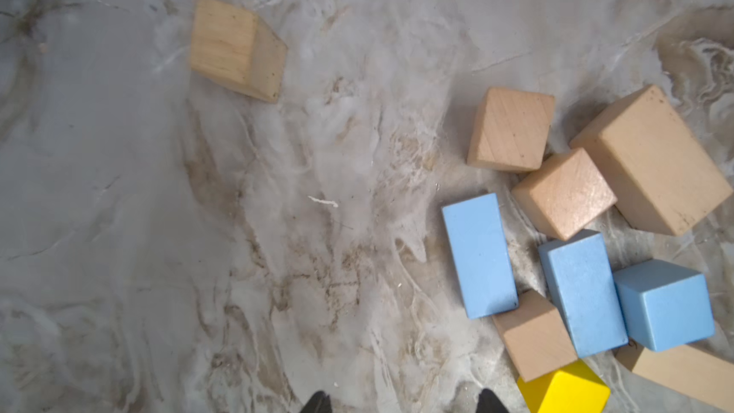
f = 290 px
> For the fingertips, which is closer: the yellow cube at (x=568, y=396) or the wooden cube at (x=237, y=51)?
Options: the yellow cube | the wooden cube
the yellow cube
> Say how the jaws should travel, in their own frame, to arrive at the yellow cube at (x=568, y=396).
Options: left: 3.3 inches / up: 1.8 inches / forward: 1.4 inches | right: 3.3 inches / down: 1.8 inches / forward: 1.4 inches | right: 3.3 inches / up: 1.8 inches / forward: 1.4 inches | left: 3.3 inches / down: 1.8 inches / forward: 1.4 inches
right: 3.3 inches / down: 1.8 inches / forward: 1.4 inches
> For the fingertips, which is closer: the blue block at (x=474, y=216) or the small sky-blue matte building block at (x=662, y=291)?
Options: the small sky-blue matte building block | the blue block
the blue block
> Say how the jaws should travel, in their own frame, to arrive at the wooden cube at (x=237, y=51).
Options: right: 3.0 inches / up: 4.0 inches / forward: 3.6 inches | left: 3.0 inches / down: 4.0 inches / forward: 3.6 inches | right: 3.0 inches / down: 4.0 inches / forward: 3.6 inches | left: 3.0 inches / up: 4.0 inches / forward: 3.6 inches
left: 3.0 inches / up: 4.0 inches / forward: 3.6 inches
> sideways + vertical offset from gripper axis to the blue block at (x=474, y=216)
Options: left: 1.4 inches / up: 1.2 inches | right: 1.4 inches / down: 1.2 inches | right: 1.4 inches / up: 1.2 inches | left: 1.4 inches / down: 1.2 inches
right: 1.4 inches / up: 1.2 inches
